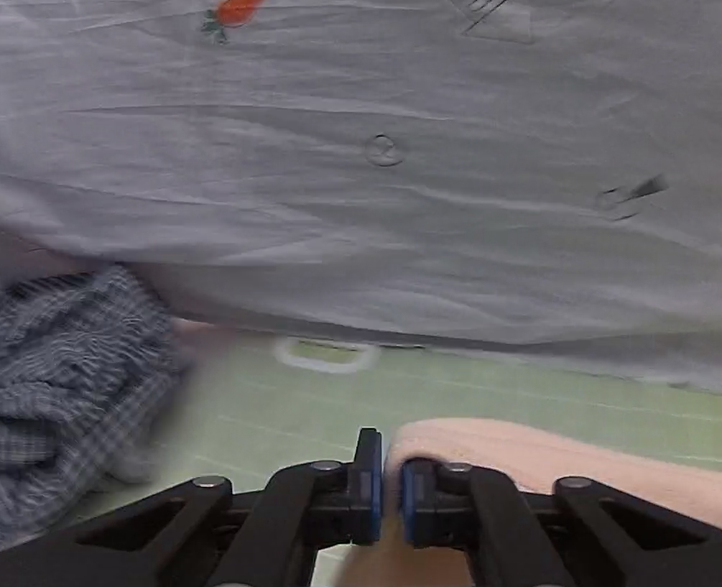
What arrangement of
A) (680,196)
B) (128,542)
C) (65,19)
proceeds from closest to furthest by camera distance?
(128,542), (680,196), (65,19)

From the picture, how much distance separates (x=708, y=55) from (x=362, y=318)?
360 mm

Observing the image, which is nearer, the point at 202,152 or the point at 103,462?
the point at 103,462

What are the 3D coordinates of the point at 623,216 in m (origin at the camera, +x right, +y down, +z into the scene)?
(0.193, -0.058, 0.359)

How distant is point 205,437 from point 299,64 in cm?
31.6

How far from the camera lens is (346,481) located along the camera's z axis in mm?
104

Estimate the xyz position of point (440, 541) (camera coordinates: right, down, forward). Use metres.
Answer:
(0.015, 0.048, 0.095)

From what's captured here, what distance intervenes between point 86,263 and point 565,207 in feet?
1.446

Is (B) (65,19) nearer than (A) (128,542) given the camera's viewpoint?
No

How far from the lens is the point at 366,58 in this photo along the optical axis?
14.60 inches

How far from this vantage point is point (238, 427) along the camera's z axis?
17.32 inches

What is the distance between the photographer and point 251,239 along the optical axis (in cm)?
46.9

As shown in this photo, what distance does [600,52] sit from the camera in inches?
11.99

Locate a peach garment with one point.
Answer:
(641, 491)

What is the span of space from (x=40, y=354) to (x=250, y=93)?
282 millimetres

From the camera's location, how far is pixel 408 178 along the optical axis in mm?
408

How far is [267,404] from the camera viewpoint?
1.506 ft

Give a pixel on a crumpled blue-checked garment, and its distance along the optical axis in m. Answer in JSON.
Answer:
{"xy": [24, 390], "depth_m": 0.362}

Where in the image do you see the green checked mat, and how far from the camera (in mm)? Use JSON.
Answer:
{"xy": [535, 403], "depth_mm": 413}

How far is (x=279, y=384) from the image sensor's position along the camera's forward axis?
48.1 centimetres
